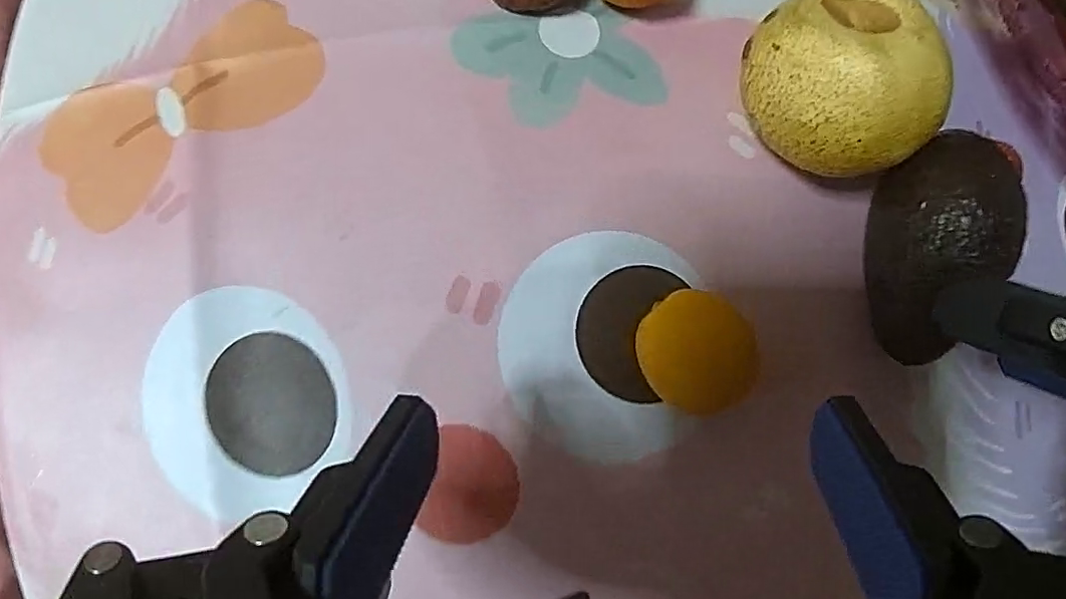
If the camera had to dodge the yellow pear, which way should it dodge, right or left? Left.
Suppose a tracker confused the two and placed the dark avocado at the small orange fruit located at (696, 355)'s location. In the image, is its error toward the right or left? Left.
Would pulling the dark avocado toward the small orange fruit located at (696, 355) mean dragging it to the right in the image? No.
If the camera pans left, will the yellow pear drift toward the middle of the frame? No.
